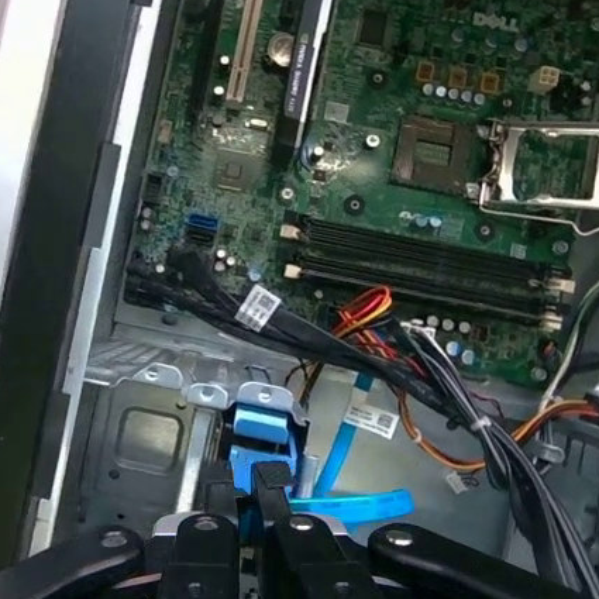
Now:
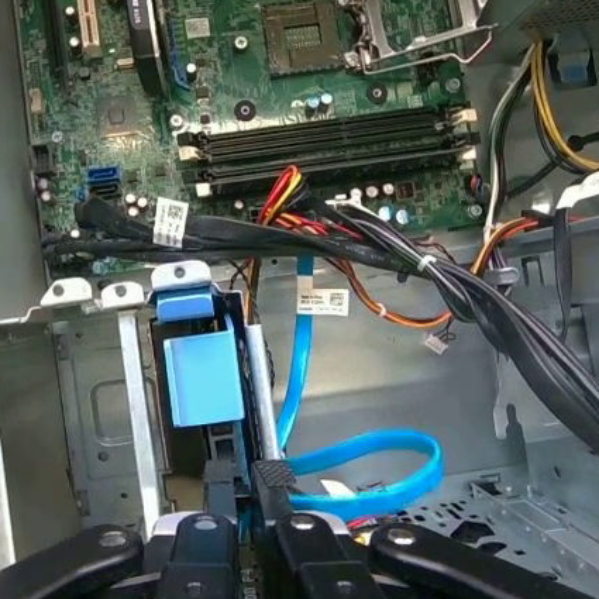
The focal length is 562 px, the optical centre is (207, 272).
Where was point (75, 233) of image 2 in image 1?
[160, 268]
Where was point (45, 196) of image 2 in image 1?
[145, 225]
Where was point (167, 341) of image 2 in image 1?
[234, 448]
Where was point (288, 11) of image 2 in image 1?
[426, 125]
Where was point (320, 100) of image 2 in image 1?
[428, 220]
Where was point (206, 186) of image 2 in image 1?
[296, 270]
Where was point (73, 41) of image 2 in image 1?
[218, 89]
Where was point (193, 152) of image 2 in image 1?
[295, 233]
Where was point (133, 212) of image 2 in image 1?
[219, 267]
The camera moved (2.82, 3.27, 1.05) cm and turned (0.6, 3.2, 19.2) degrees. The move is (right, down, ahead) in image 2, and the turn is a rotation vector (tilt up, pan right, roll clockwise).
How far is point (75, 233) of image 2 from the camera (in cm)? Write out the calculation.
In image 1: (160, 268)
Lens distortion: small
Without the rotation = (160, 268) rotated by (-0.6, -3.2, -19.2) degrees = (131, 295)
Disparity in y = 295 − 233 = 62 px
Pixels from centre = 295 − 272 = 23 px
Depth = (focal length × move down − pixels from centre × move ahead) / disparity = (562 × 3.27 − 23 × 1.05) / 62 = (1837.74 − 24.15) / 62 = 1813.59 / 62 = 29.3 cm
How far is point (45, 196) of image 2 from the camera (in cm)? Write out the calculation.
In image 1: (145, 225)
Lens distortion: small
Without the rotation = (145, 225) rotated by (-0.6, -3.2, -19.2) degrees = (102, 259)
Disparity in y = 259 − 196 = 63 px
Pixels from centre = 259 − 272 = -13 px
Depth = (focal length × move down − pixels from centre × move ahead) / disparity = (562 × 3.27 − (-13) × 1.05) / 63 = (1837.74 − (-13.65)) / 63 = 1851.39 / 63 = 29.4 cm
